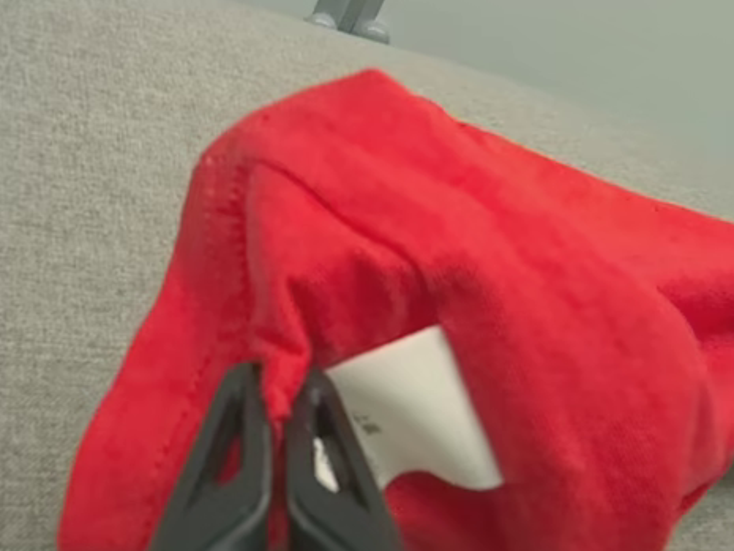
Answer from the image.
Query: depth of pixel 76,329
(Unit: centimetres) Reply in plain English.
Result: In camera coordinates, pixel 76,329 has a depth of 17.0 cm.
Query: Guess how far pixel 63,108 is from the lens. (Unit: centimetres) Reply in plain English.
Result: Pixel 63,108 lies at roughly 22.8 cm from the camera.
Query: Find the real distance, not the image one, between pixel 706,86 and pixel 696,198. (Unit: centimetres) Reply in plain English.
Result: The distance of pixel 706,86 from pixel 696,198 is about 56.2 cm.
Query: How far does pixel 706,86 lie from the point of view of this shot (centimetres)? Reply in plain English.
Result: Pixel 706,86 sits 90.7 cm from the camera.
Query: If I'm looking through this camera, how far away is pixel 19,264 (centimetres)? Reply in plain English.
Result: The distance from the camera to pixel 19,264 comes out to 17.6 cm.
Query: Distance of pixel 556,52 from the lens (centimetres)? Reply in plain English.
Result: The depth of pixel 556,52 is 82.3 cm.
